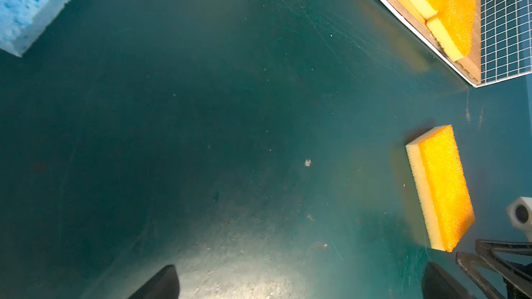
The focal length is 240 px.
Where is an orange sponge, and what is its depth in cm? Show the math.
Pixel: (431, 150)
Endpoints: (427, 132), (456, 244)
Size in the image = sqrt((456 - 427)^2 + (244 - 132)^2) = 116 px
Physical size: about 11.8 cm
Depth = focal length * physical size / size in the image = 240 * 11.8 / 116 = 24.4 cm
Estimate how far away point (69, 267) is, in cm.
10.8
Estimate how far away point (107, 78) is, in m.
0.122
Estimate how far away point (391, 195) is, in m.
0.237
